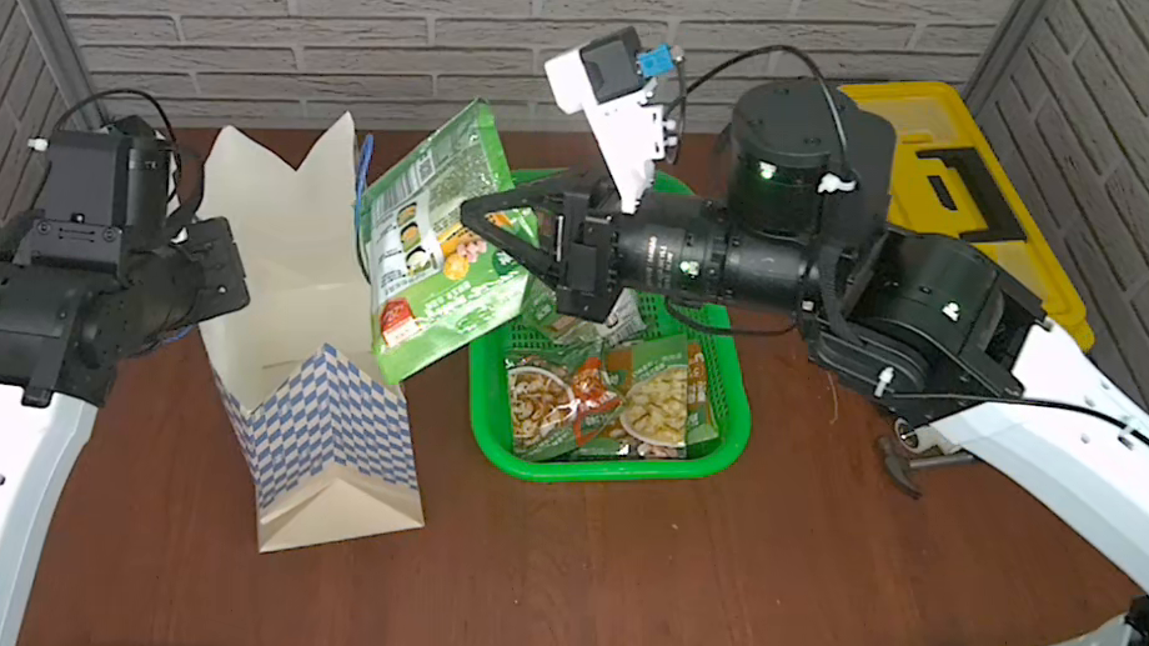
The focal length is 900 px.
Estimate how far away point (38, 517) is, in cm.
42.9
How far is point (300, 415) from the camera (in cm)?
68.1
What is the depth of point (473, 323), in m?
0.534
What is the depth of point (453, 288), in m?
0.537
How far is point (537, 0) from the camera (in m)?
1.118
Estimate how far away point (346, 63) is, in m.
1.191
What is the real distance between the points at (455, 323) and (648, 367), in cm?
47.9
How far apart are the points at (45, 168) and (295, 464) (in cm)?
64.1
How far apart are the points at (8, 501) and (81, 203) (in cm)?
15.9
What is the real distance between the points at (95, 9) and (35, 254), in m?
0.726
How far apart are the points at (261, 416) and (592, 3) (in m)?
0.697
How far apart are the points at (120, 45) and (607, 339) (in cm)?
72.5
